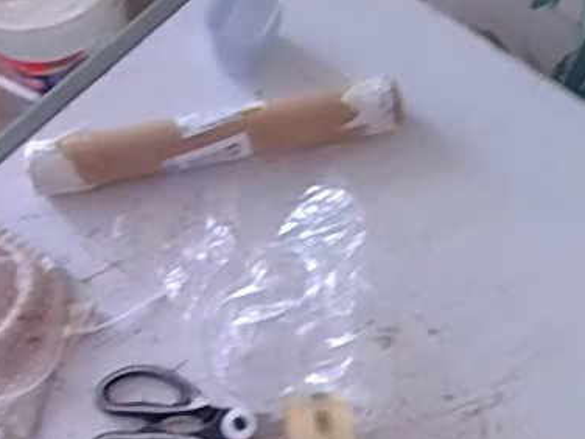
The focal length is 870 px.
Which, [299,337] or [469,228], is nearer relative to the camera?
[299,337]

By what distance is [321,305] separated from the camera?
64.8 cm

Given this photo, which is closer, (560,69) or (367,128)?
(367,128)

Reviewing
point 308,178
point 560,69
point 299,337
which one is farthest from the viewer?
point 560,69

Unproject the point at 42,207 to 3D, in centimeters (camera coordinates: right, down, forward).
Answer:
(-20.9, -1.0, 72.9)

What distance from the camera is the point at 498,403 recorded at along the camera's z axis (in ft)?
2.241

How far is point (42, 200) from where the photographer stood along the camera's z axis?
0.726 meters

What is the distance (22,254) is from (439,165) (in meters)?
0.365

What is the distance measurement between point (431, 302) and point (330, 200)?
11.8 cm

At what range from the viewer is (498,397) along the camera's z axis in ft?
2.248

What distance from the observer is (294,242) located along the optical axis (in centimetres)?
69.0

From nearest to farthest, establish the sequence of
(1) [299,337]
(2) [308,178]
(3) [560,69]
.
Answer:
(1) [299,337], (2) [308,178], (3) [560,69]

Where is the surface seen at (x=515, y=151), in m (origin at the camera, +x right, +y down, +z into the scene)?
(0.202, -0.061, 0.789)

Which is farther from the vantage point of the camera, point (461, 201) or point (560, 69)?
point (560, 69)

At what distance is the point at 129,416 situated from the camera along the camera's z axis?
0.667m

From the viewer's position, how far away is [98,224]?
28.91 inches

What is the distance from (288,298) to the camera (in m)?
0.663

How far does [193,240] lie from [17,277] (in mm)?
142

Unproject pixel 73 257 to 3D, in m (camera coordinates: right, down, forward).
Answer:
(-0.182, 0.032, 0.723)

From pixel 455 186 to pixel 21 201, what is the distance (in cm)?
37.2

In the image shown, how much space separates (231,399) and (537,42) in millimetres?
546

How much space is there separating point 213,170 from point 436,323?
22.6 centimetres

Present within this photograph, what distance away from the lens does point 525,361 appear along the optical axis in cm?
69.8
